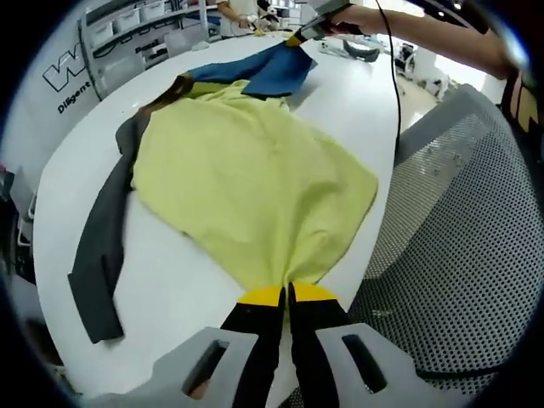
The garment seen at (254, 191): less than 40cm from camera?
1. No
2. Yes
2. Yes
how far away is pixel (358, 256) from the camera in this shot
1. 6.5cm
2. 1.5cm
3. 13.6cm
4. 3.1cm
3. 13.6cm
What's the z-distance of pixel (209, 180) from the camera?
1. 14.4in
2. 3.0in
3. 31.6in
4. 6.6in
4. 6.6in
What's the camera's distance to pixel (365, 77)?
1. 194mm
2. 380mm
2. 380mm
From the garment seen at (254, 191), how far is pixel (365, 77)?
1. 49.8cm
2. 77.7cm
1. 49.8cm
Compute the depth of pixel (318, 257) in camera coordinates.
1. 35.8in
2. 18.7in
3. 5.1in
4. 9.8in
3. 5.1in
